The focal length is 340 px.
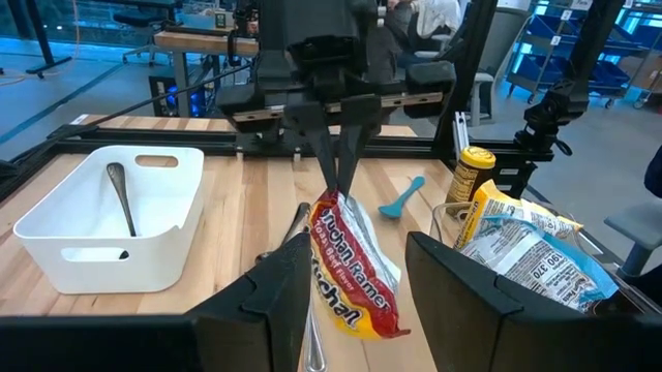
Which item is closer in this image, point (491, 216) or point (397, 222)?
point (491, 216)

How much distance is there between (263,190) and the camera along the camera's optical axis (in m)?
0.549

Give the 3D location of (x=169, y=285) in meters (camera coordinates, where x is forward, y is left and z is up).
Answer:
(0.361, 0.178, -0.105)

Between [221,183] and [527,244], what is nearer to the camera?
[527,244]

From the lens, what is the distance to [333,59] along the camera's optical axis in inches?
9.84

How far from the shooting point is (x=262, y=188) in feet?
1.822

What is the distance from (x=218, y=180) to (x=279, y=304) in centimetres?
53.3

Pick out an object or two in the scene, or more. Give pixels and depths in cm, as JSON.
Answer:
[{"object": "packet", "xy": [352, 259], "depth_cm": 21.8}]

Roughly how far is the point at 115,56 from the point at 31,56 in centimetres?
81.5

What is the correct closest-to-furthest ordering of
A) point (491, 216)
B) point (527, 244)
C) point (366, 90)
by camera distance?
point (366, 90) < point (527, 244) < point (491, 216)

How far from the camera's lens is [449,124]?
2.234 feet

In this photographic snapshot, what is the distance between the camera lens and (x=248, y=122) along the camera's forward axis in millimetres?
289

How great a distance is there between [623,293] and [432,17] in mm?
3764

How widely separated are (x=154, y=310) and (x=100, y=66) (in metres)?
4.666

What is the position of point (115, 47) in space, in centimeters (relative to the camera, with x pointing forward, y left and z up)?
(398.1, 261.7, 171.2)

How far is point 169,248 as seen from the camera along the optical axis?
33.7 cm

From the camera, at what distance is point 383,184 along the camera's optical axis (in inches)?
23.98

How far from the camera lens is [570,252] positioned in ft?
0.890
